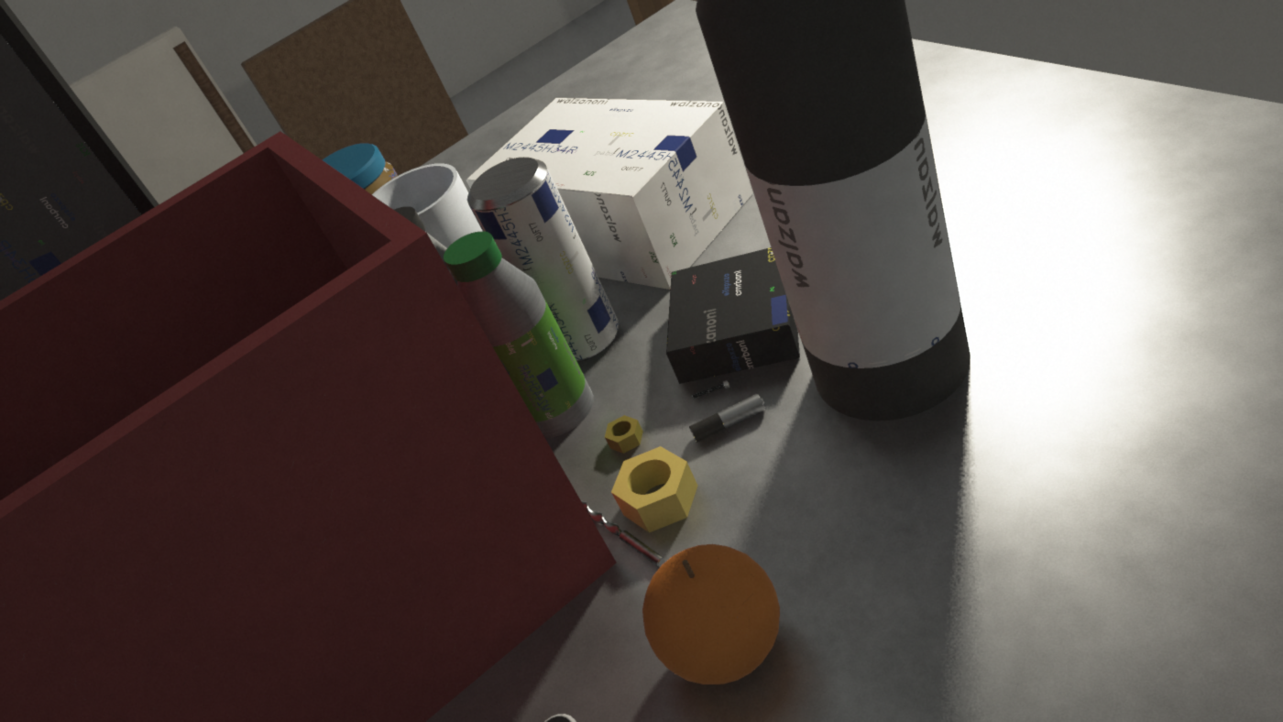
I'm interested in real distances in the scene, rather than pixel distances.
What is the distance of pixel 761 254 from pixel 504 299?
0.177 meters

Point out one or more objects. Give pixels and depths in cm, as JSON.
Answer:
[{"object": "can", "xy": [545, 249], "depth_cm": 62.5}, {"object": "box", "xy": [638, 179], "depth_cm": 67.6}]

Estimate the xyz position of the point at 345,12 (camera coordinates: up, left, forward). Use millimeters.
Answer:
(767, 652, 2248)

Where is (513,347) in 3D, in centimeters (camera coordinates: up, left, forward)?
(0.8, 7.4, 59.1)

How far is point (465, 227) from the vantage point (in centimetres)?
71.6

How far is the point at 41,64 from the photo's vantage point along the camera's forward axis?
53.9 centimetres

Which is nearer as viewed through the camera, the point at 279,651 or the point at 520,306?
the point at 279,651

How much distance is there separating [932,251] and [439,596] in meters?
0.289

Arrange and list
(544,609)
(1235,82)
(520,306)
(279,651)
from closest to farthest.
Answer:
(279,651), (544,609), (520,306), (1235,82)

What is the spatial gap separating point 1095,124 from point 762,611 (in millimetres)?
442

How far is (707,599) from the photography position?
1.433 feet

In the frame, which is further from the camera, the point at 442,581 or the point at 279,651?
the point at 442,581

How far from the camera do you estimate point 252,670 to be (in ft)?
1.446

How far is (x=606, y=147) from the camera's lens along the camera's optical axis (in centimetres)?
72.5

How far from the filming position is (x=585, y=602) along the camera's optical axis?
0.531 metres

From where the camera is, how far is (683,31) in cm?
103.7

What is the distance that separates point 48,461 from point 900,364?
17.80 inches

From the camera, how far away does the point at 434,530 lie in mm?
467
